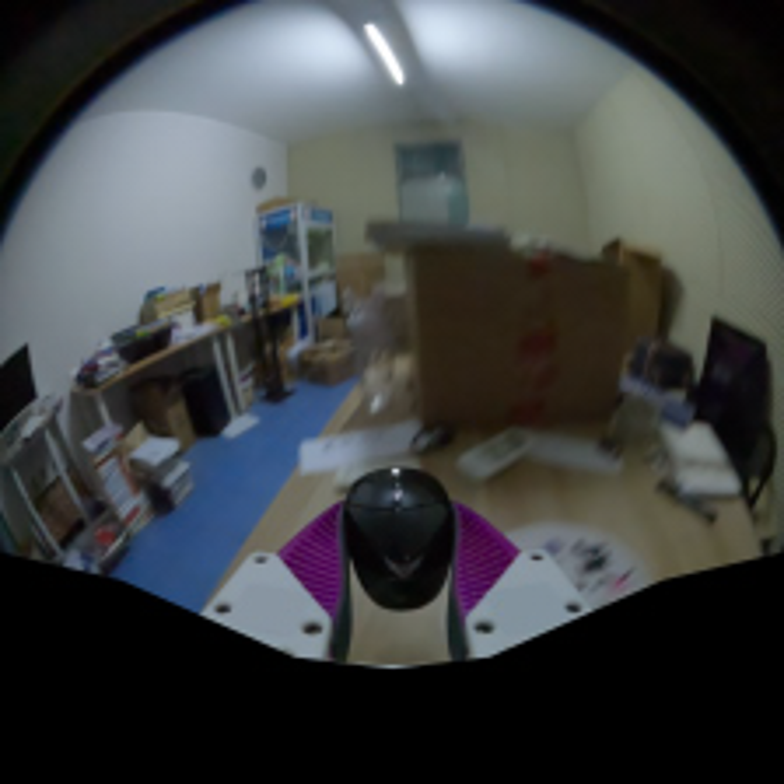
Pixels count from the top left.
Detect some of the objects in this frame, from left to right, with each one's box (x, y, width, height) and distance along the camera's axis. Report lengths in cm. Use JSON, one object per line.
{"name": "large cardboard box", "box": [130, 378, 66, 74], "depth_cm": 163.5}
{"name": "white paper stack", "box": [130, 438, 48, 34], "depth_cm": 124.7}
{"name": "black bin", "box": [182, 368, 49, 66], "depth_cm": 190.9}
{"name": "small cardboard box", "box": [192, 284, 28, 38], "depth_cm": 215.4}
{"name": "small cardboard box", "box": [298, 340, 56, 45], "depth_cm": 268.5}
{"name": "small cardboard box", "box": [315, 315, 35, 28], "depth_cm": 326.7}
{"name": "large cardboard box", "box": [406, 245, 220, 182], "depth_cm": 47.5}

